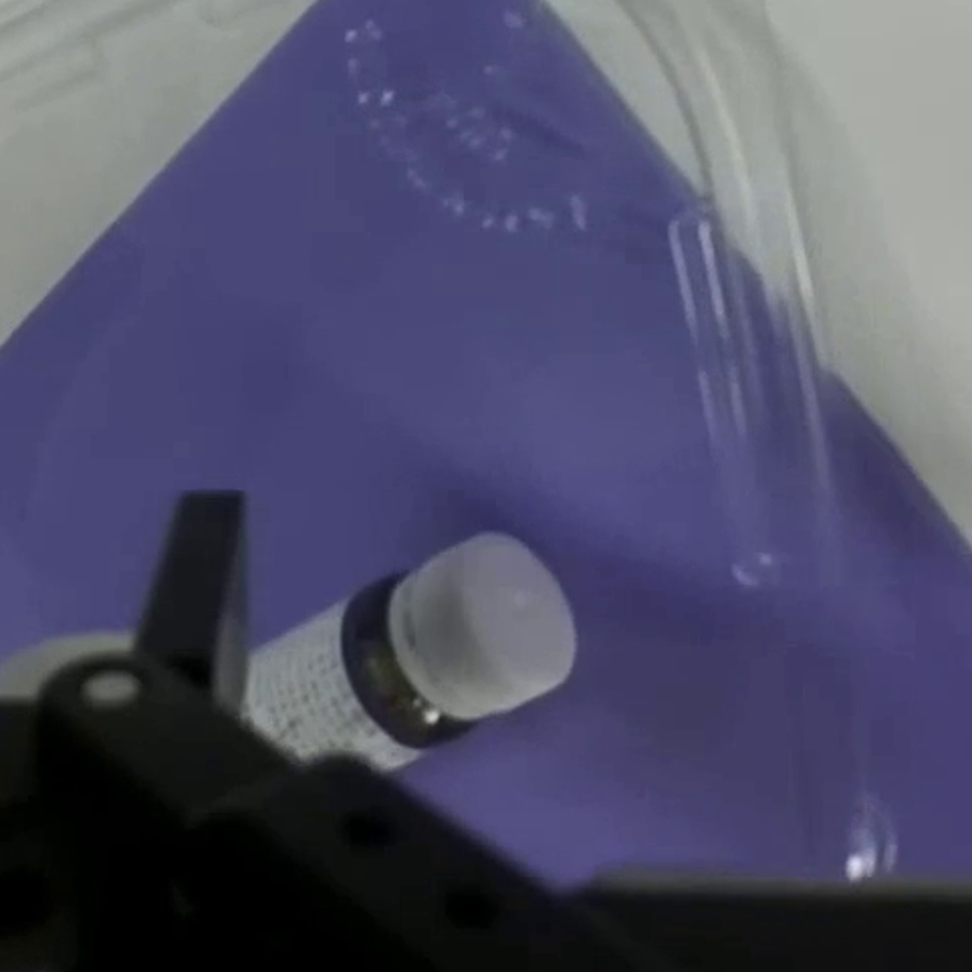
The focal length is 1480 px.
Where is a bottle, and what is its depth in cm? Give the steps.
Location: (442, 646)
Edge pixels: (370, 585), (447, 740)
Span in pixels = √((447 − 370)² + (740 − 585)²) = 173 px
Actual span ≈ 2.3 cm
Depth = focal length × actual span / span in pixels = 1480 × 2.3 / 173 = 19.7 cm
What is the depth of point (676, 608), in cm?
19.7
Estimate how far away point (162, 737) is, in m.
0.109
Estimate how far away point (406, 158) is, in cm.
19.6
